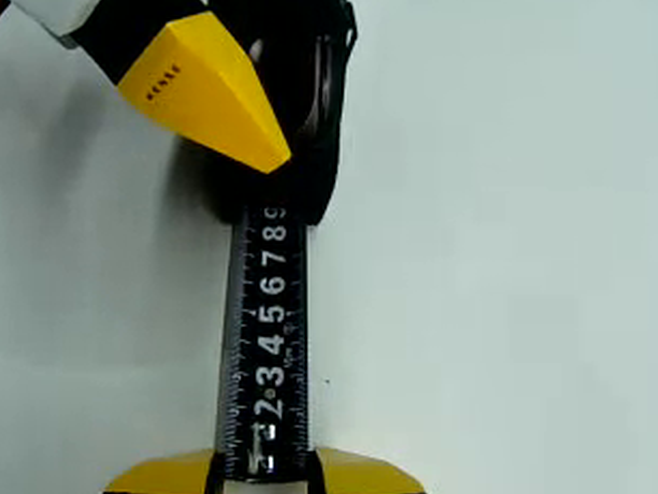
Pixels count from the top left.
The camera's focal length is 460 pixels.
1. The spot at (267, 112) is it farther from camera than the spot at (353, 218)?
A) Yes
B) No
B
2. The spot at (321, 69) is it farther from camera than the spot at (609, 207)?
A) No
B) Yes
A
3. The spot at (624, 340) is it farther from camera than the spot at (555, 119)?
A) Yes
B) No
B
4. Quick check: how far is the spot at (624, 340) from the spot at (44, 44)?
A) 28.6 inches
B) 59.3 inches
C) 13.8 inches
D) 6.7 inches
C
